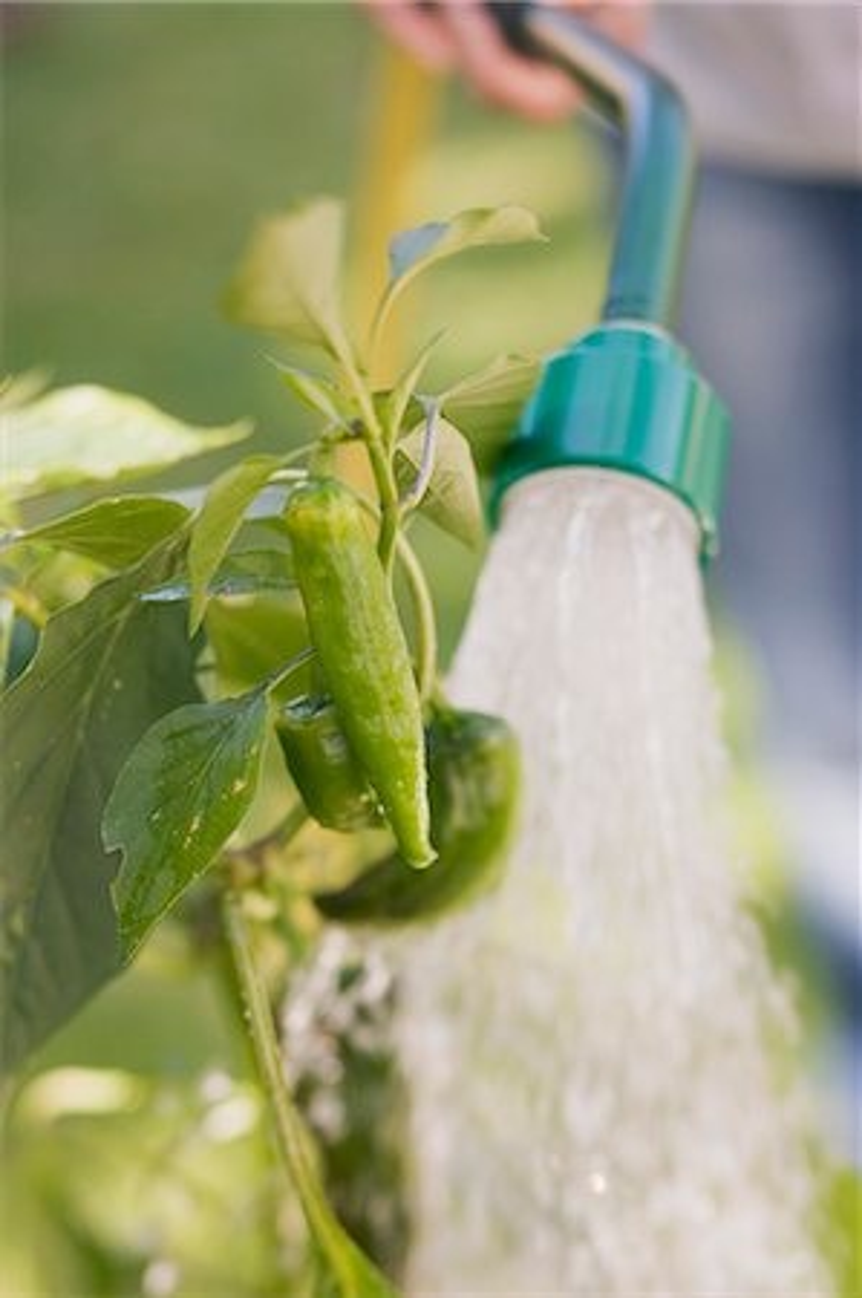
Input: The green leaf at pixel (180, 806) and the plant branch at pixel (376, 460): distance?
Output: 9.3 centimeters
Input: The plastic nozzle collar at pixel (627, 419) and the plant stem at pixel (281, 1094): distance?
Output: 20.3 centimeters
Input: The point at (341, 1085) and the green pepper on plant at pixel (361, 653): distance?
Output: 30.1 centimeters
Input: The point at (177, 797) and the point at (753, 1106): distance?
Output: 34.4 centimeters
Input: In this picture, how far from the camera is the plant branch at pixel (376, 460)?
Output: 72.1 centimeters
Input: Say whether the green pepper on plant at pixel (361, 653) is located less than 200 centimeters from the camera that shot this.
Output: Yes
